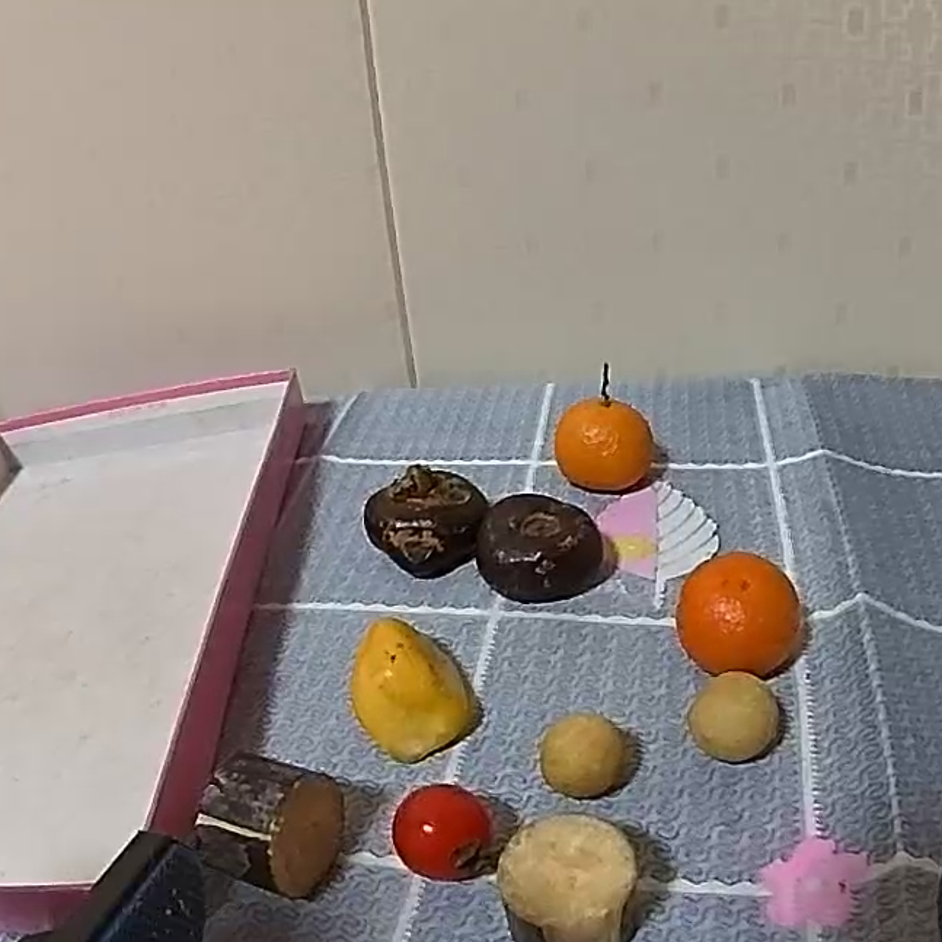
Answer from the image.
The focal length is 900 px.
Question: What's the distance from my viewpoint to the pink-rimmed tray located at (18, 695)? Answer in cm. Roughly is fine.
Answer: 29cm

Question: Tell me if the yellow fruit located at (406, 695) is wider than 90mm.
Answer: No

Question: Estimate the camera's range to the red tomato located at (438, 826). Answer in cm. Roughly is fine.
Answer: 22cm

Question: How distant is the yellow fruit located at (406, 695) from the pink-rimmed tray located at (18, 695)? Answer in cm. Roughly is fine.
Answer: 16cm

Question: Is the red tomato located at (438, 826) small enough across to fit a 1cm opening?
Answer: No

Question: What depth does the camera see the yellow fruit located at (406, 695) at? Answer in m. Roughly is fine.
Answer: 0.26m

